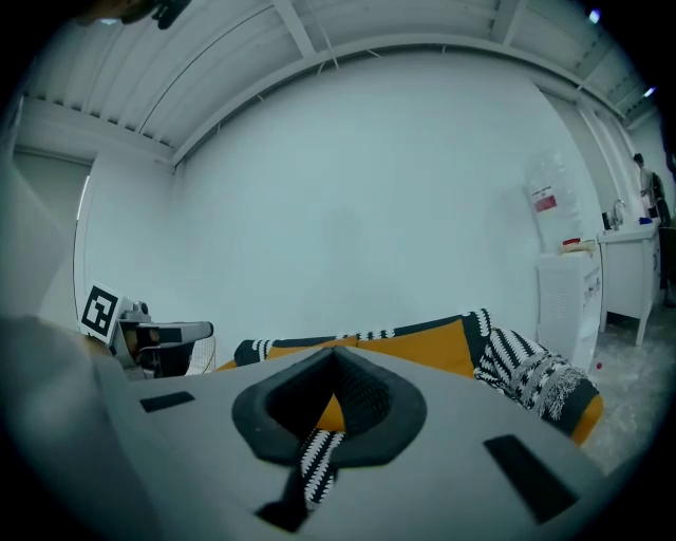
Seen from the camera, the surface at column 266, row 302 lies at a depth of 98.6 cm.
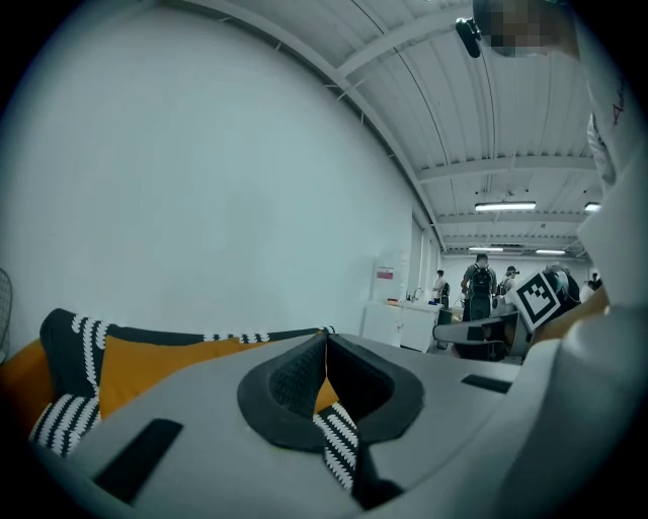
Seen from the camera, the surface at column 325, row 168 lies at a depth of 103.0 cm.
